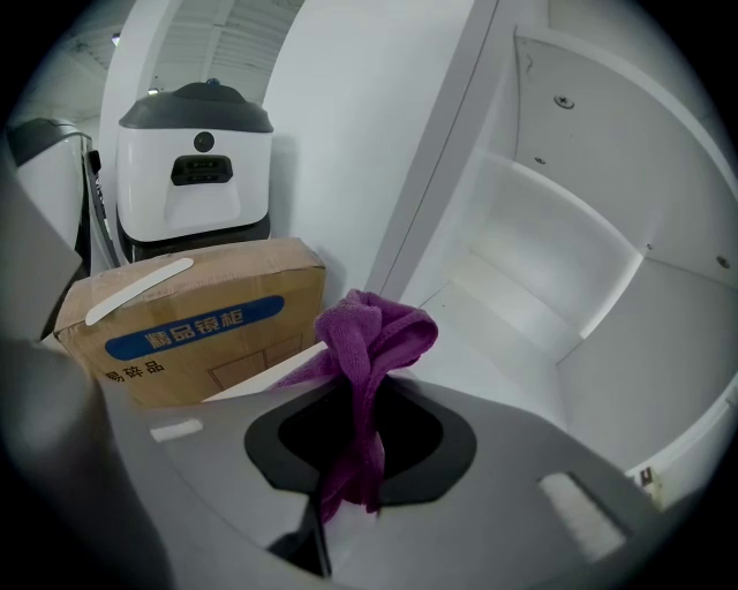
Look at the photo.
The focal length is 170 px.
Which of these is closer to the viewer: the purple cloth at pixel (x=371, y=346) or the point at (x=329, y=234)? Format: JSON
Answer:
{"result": "purple cloth at pixel (x=371, y=346)"}
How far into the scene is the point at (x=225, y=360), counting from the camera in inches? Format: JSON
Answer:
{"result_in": 13.2}
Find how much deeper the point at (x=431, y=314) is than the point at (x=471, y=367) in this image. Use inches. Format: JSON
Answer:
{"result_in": 1.9}
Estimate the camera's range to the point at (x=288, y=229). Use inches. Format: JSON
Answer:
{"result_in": 27.6}
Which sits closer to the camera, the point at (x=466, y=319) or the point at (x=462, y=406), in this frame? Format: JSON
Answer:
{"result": "point at (x=462, y=406)"}
